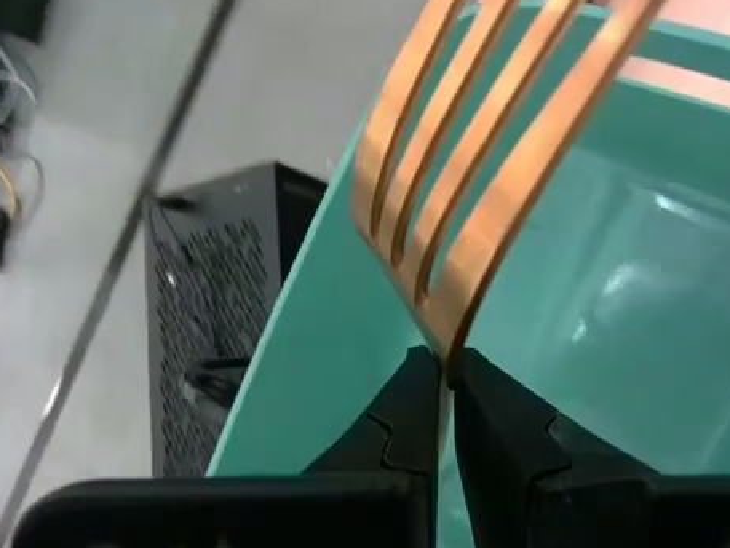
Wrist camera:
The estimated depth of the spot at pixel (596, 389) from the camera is 0.18 m.
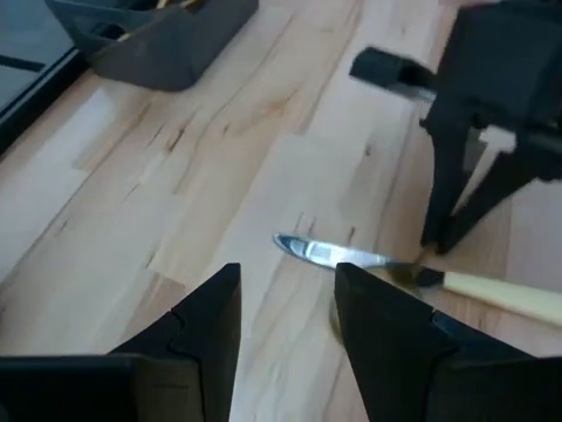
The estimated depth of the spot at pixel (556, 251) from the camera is 0.24 m.
